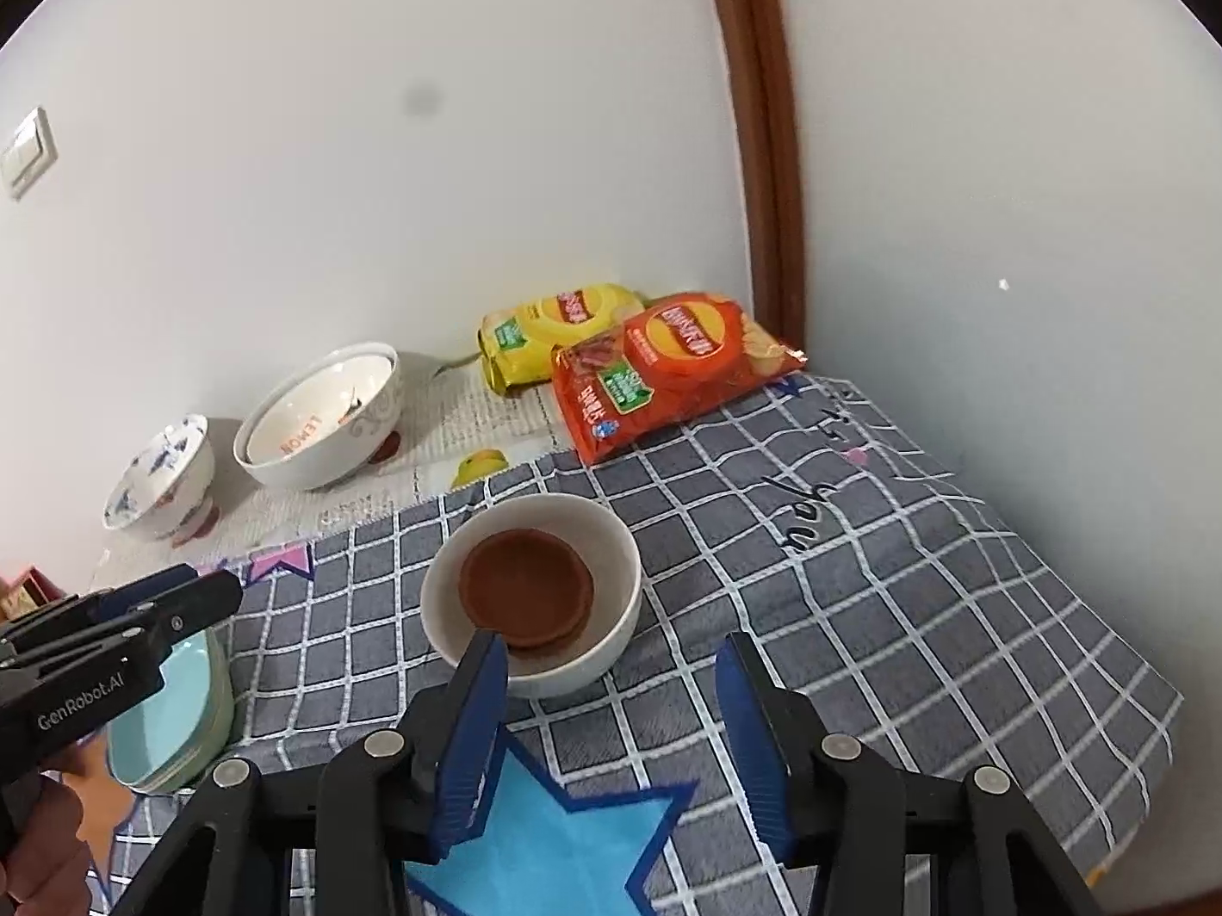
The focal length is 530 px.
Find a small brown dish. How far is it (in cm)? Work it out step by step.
Position in the image: (524, 584)
Edges: (471, 549), (583, 628)
Span in pixels = √((583 − 471)² + (628 − 549)²) = 137 px
Actual span ≈ 7.7 cm
Distance = focal length × actual span ÷ span in pixels = 530 × 7.7 ÷ 137 = 29.8 cm
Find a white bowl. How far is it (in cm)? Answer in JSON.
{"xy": [582, 522], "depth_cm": 30.9}
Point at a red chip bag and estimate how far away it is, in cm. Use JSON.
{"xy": [692, 351], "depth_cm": 40.3}
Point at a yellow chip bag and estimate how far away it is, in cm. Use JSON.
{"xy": [520, 336], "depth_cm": 48.0}
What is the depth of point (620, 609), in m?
0.275
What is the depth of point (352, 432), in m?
0.414
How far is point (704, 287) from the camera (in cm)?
62.3
